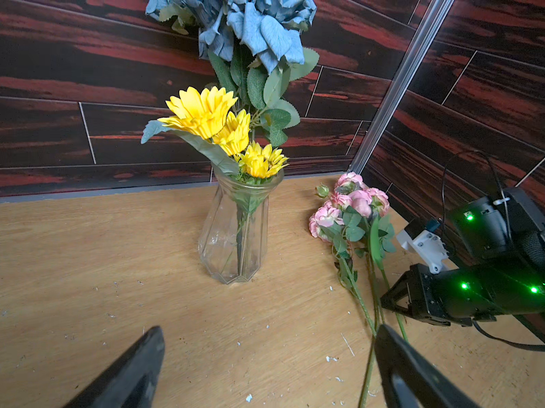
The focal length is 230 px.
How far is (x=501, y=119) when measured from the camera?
49.8cm

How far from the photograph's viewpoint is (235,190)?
10.38 inches

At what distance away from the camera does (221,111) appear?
0.681 ft

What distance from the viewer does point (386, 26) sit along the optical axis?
0.537 meters

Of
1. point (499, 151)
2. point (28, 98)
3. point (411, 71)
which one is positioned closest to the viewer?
point (28, 98)

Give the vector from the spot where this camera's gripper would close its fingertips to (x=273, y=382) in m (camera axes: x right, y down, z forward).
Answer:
(0.003, 0.155, 0.184)

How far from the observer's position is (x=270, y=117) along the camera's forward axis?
262mm

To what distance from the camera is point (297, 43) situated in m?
0.254

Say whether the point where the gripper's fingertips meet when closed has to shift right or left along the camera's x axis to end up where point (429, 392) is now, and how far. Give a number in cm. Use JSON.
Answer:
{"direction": "right", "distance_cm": 4.6}

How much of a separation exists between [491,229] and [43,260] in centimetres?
56.5

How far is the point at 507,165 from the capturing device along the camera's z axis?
1.634ft

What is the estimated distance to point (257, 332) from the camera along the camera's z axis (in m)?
0.318

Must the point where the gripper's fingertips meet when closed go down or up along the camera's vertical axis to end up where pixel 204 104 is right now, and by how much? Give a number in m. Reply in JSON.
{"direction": "up", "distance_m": 0.134}

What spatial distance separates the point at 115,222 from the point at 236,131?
1.005 feet

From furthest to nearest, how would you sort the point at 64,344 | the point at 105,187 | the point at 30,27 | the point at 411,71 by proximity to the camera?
the point at 411,71 → the point at 105,187 → the point at 30,27 → the point at 64,344

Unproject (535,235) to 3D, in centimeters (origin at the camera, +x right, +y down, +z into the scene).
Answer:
(26.0, 2.9, 23.5)

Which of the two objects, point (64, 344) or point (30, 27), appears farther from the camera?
point (30, 27)

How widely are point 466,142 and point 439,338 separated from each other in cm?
42.0

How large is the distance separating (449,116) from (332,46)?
33.1cm

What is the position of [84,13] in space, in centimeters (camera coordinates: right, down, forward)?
(-25.3, -24.0, 29.9)

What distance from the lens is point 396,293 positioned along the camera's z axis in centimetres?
36.4

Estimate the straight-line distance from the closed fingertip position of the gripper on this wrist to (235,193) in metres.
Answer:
0.189

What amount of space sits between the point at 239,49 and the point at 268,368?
36.2 centimetres

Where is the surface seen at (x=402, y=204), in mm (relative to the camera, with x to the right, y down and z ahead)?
(383, 3, 692)

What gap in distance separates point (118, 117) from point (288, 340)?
0.440 m

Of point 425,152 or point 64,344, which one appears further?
point 425,152

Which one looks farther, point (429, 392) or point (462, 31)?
point (462, 31)
